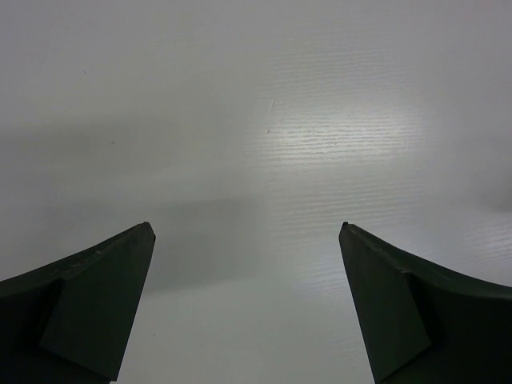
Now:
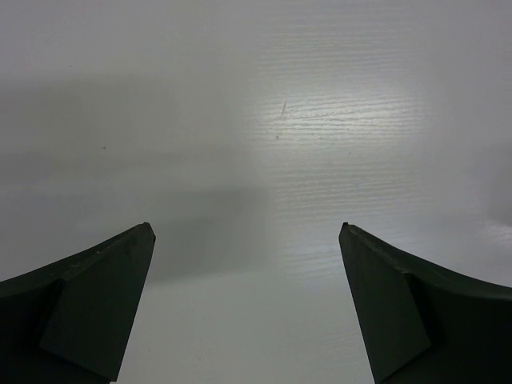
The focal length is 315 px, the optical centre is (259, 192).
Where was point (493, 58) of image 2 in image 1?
[462, 56]
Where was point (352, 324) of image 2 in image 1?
[348, 310]
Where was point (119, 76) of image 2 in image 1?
[127, 80]
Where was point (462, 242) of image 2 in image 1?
[449, 228]
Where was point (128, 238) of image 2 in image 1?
on the gripper
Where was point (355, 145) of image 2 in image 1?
[340, 137]
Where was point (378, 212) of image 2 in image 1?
[365, 199]
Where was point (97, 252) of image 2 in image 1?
on the gripper
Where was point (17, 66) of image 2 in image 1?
[39, 74]
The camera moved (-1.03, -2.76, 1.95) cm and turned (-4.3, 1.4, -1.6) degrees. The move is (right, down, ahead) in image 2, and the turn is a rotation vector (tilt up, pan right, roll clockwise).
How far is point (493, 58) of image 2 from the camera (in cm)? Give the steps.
Same point in image 1: (462, 56)
Lens distortion: small
Corrected for the turn = (462, 56) rotated by (4.3, -1.4, 1.6) degrees = (462, 35)
Disparity in x = 462 - 493 = -31 px
Pixels from centre = 462 - 259 = 203 px
Depth = (focal length * move right - pixels from centre * move ahead) / disparity = (315 * (-1.03) - 203 * 1.95) / (-31) = (-324.45 - 395.85) / (-31) = -720.3 / (-31) = 23.2 cm
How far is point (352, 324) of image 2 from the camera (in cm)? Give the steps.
Same point in image 1: (348, 310)
Lens distortion: small
Corrected for the turn = (348, 310) rotated by (4.3, -1.4, 1.6) degrees = (335, 285)
Disparity in y = 285 - 324 = -39 px
Pixels from centre = 285 - 192 = 93 px
Depth = (focal length * move down - pixels from centre * move ahead) / disparity = (315 * (-2.76) - 93 * 1.95) / (-39) = (-869.4 - 181.35) / (-39) = -1050.75 / (-39) = 26.9 cm
